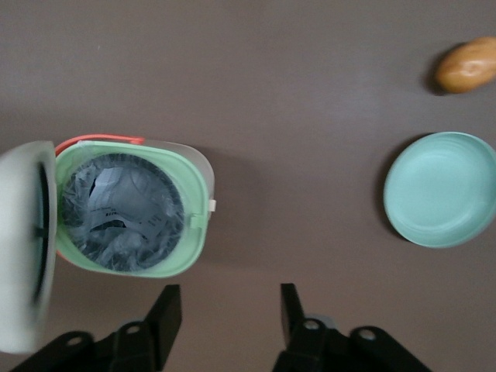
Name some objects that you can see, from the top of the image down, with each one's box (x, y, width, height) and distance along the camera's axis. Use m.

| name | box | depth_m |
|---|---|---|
| brown potato | [436, 36, 60, 57] | 0.429 |
| turquoise plate | [384, 132, 112, 116] | 0.512 |
| green and white bin | [0, 135, 215, 218] | 0.249 |

